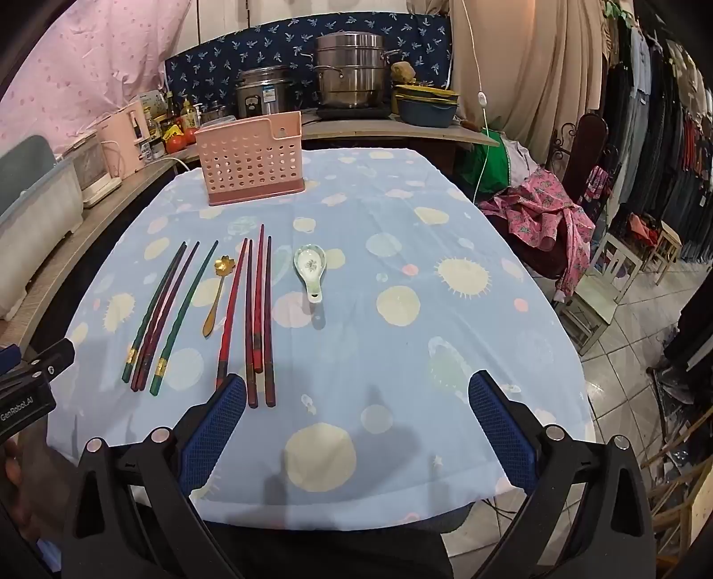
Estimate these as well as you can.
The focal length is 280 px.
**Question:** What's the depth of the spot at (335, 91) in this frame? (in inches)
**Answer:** Around 31.6 inches.

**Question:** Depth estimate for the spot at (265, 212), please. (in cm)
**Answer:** Around 40.9 centimeters.

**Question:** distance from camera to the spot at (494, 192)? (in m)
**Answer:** Around 0.949 meters.

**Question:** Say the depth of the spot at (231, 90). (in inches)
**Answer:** Around 38.9 inches.

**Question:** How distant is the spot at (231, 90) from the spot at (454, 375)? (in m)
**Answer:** Around 1.544 meters.

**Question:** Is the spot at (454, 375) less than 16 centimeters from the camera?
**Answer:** No.

